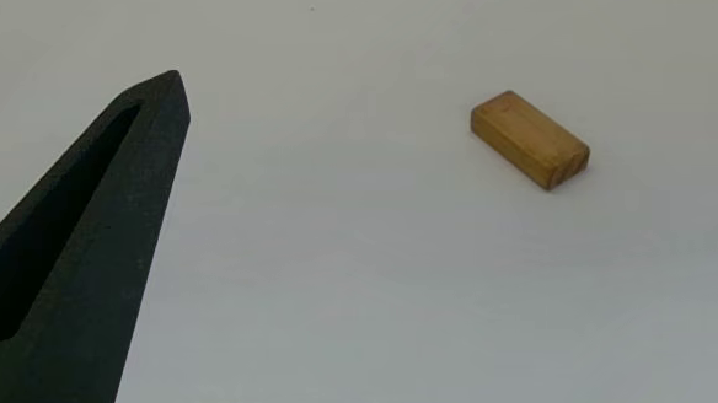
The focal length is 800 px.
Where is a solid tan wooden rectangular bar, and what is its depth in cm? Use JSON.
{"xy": [544, 150], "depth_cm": 38.7}
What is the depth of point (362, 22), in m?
0.51
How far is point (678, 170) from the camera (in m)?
0.40
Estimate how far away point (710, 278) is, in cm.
34.4
